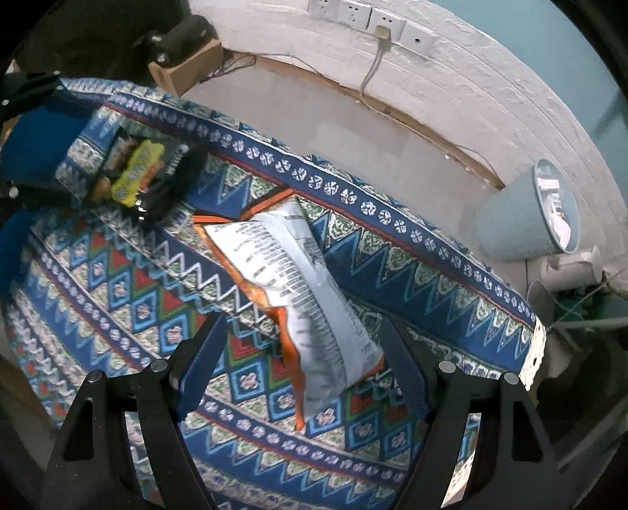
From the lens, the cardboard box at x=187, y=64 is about 54.1 cm away.
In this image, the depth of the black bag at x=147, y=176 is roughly 15.4 cm.
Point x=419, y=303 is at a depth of 17.5 cm.
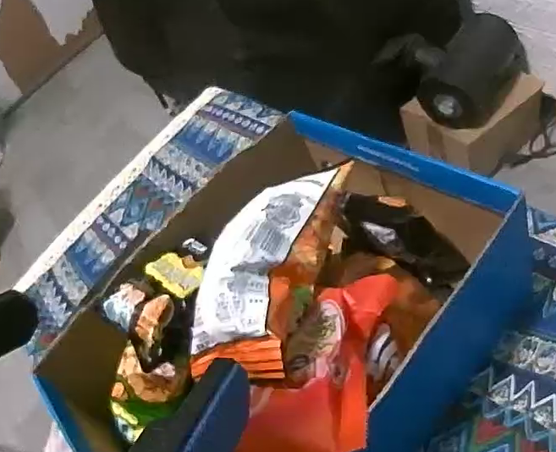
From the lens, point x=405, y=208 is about 33.3 cm away.
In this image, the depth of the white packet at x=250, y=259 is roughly 28.8 cm.
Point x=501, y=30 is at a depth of 84.7 cm.
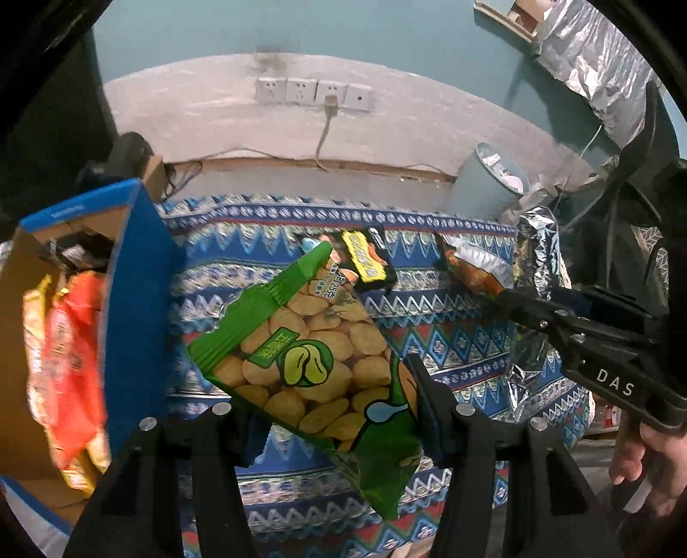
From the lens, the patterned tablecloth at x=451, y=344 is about 29.5 cm away.
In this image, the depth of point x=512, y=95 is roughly 54.7 cm.
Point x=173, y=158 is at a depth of 68.8 cm.
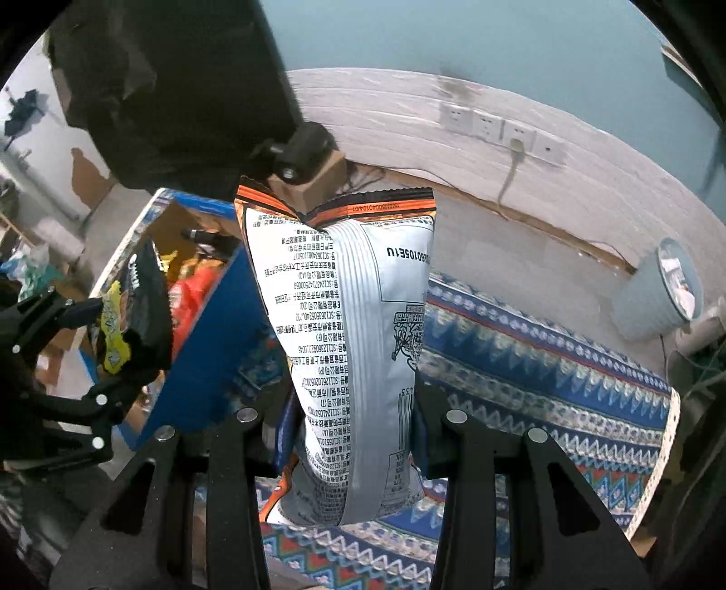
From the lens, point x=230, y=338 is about 29.9 cm away.
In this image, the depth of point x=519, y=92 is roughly 42.6 cm.
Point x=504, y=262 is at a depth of 72.3 cm.
